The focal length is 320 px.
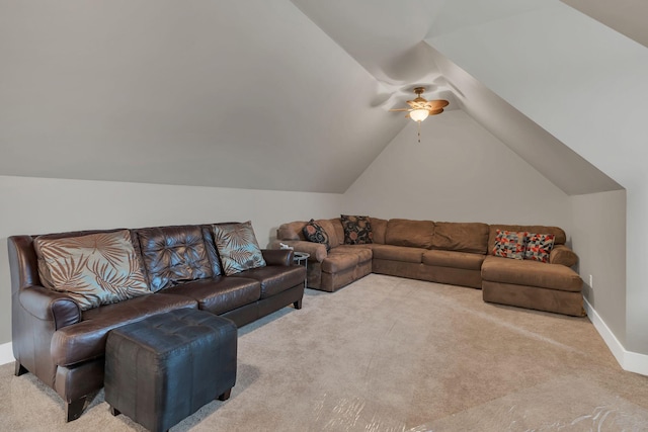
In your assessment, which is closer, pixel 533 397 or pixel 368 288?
pixel 533 397

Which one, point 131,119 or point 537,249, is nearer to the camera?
point 131,119

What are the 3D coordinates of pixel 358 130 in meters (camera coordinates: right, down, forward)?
(0.53, -1.31, 4.84)

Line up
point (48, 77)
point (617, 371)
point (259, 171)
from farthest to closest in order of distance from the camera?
1. point (259, 171)
2. point (617, 371)
3. point (48, 77)

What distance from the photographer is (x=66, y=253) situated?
2.13 m

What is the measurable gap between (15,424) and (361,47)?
366 centimetres

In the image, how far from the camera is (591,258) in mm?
3283

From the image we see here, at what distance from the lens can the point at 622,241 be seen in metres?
2.40

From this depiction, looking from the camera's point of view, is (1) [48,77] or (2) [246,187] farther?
(2) [246,187]

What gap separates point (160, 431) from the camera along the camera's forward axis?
60.0 inches

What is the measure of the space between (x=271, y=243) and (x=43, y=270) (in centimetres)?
285

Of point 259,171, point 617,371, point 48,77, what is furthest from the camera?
point 259,171

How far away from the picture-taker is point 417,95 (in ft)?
14.7

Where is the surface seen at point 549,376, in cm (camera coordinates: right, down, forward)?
(156, 111, 220)

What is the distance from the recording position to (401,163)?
596 cm

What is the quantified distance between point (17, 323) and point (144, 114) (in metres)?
1.67

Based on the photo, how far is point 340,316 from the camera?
331cm

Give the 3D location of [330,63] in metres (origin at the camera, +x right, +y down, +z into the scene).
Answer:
(0.07, -1.57, 3.27)

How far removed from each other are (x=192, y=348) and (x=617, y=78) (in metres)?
3.08

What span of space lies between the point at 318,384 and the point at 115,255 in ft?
5.70

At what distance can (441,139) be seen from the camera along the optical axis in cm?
554

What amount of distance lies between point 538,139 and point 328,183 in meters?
3.38

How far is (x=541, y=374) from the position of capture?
2225 millimetres
